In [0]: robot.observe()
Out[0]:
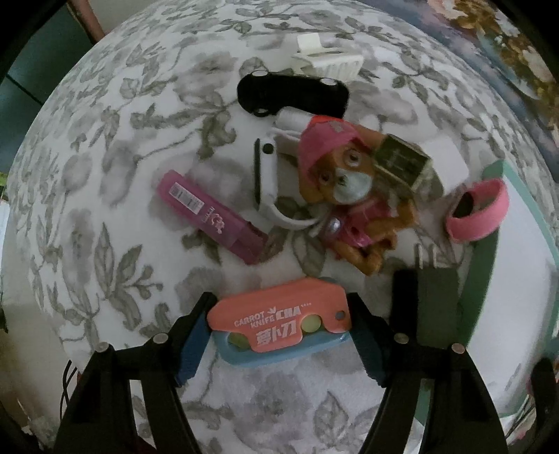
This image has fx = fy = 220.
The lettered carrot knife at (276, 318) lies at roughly 92 millimeters from the camera.
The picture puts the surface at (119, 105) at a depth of 142 millimeters.
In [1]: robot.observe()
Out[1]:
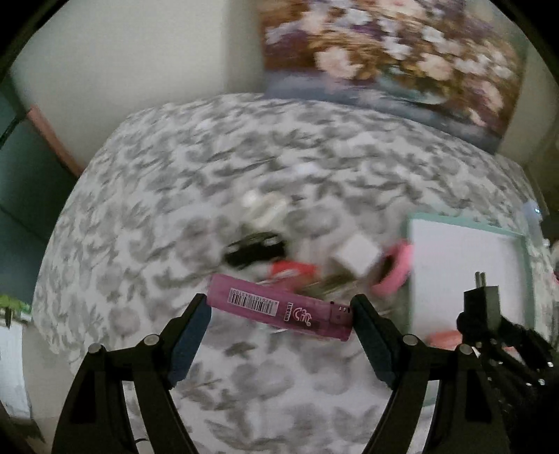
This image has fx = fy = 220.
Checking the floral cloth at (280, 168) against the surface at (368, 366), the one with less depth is the surface at (368, 366).
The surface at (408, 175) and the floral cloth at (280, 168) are 204 millimeters apart.
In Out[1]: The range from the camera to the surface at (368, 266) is 211 millimeters.
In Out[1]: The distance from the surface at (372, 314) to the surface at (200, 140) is 399 millimeters.
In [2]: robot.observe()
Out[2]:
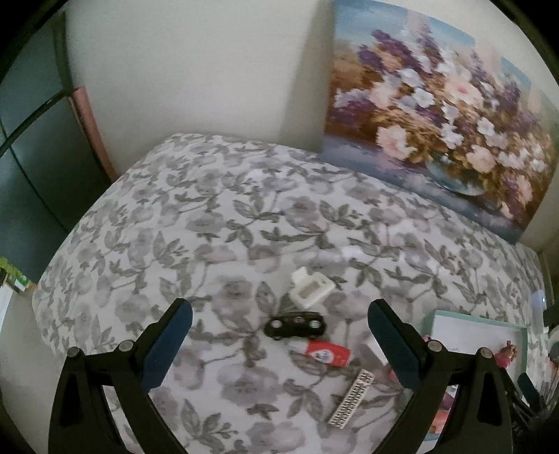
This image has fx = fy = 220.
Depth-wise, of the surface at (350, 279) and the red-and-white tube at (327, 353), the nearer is the red-and-white tube at (327, 353).
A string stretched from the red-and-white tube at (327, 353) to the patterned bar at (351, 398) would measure 66 millimeters.
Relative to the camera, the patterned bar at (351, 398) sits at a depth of 184 millimeters.
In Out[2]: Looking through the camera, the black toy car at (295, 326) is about 227 millimeters away.
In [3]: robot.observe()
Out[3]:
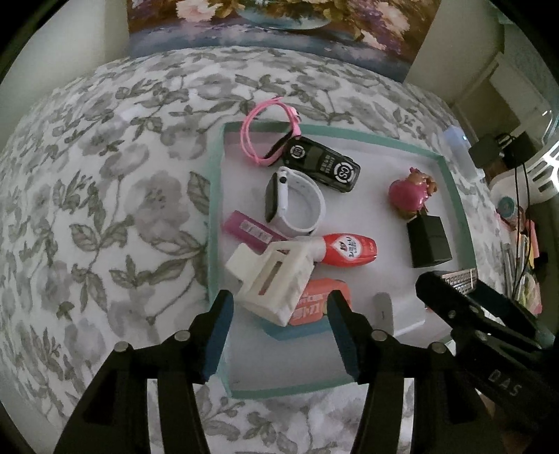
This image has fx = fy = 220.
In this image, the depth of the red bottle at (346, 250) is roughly 159 millimeters.
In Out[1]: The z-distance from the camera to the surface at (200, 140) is 358 millimeters.
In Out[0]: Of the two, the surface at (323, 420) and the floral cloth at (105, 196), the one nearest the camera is the surface at (323, 420).
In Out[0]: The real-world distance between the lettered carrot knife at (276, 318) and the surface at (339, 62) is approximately 171 millimeters.
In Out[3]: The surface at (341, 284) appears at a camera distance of 155 millimeters.
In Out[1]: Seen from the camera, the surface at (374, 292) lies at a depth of 220 millimeters.
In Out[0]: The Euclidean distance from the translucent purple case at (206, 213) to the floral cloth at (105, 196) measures 103 millimeters.
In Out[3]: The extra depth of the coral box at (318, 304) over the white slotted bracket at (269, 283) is 24 millimeters.
